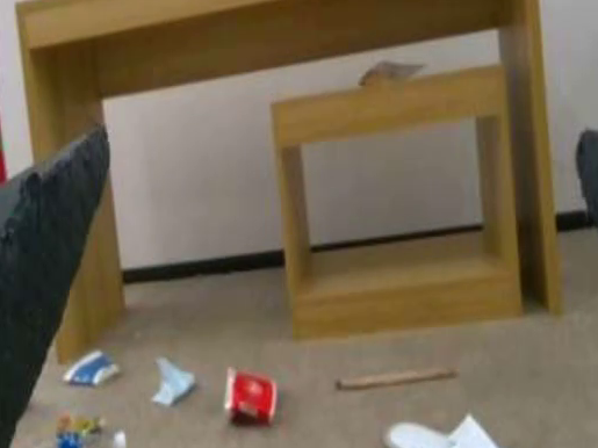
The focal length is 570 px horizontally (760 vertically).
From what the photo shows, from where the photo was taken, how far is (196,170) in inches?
84.87

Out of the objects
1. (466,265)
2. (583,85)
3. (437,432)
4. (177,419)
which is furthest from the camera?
(583,85)

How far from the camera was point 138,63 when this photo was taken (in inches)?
72.33

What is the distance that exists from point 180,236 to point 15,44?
88.4 cm

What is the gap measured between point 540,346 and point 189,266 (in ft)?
4.397

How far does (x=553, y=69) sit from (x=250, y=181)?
1.130 metres

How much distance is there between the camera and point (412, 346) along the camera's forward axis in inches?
53.46

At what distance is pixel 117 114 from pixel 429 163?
120.4 cm

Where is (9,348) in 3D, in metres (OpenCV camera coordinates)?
(-0.041, 0.013, 0.080)

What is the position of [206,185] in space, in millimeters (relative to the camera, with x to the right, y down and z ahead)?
(-358, -115, 2158)

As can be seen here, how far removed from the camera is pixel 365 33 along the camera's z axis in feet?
5.600

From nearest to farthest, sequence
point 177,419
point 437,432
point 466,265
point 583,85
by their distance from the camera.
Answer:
point 437,432 < point 177,419 < point 466,265 < point 583,85

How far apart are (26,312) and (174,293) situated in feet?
6.569

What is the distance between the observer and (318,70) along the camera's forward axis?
6.716 ft

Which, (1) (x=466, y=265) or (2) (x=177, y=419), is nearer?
(2) (x=177, y=419)

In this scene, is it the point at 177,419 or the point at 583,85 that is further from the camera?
the point at 583,85

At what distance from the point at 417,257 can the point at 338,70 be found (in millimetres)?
664

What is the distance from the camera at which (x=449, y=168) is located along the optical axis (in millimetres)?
2010

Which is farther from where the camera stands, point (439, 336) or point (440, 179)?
point (440, 179)

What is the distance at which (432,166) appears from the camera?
2.018 metres

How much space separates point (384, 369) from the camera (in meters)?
1.288

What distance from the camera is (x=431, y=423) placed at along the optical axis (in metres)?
1.069

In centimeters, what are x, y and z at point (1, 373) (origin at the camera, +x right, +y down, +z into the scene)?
(-4.1, 1.5, 7.8)
